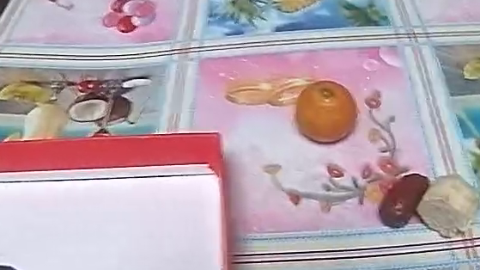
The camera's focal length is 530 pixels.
(1) how wide is the small orange at (328, 112), more than 1 cm?
(A) No
(B) Yes
Solution: (B)
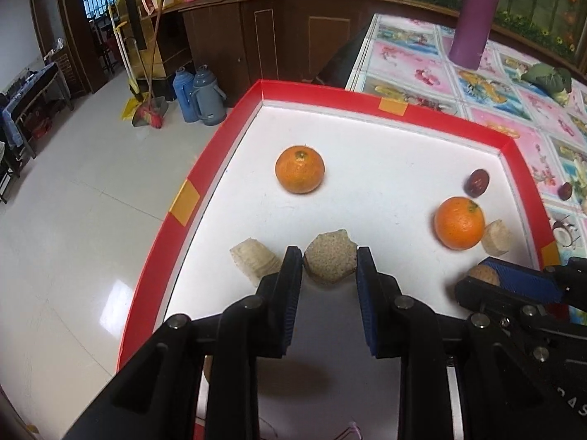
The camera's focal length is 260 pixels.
(2) how wide is the orange fruit at (300, 164), more than 6 cm?
(A) Yes
(B) No
Solution: (B)
